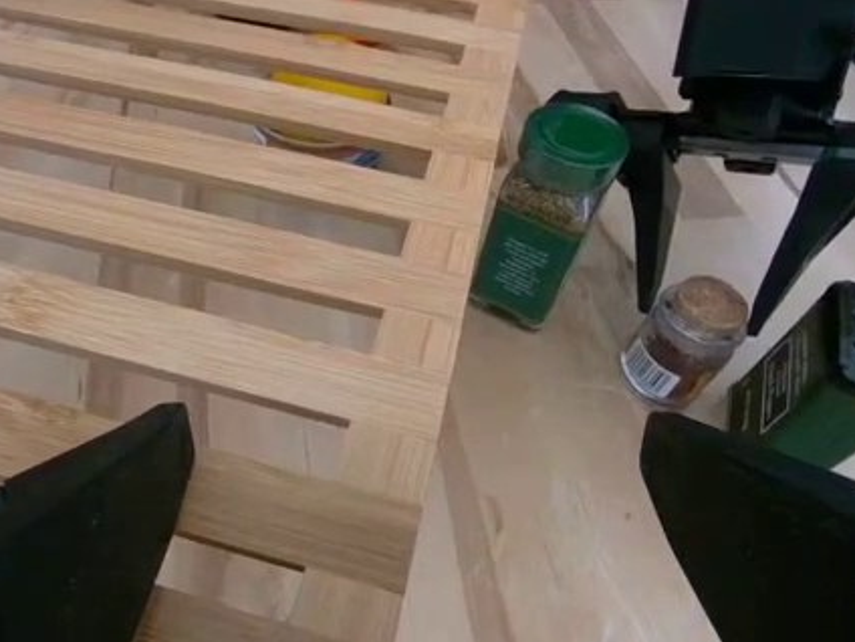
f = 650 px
### How far should the jaws open to grab the green round jar at column 547, row 227 in m? A rough figure will do.
~0.04 m.

### longest dimension the green round jar at column 547, row 227
Measure in m. A rough figure will do.
~0.11 m.

### Report the depth value at the green round jar at column 547, row 227. Measure in m. A rough figure will do.
~0.29 m.

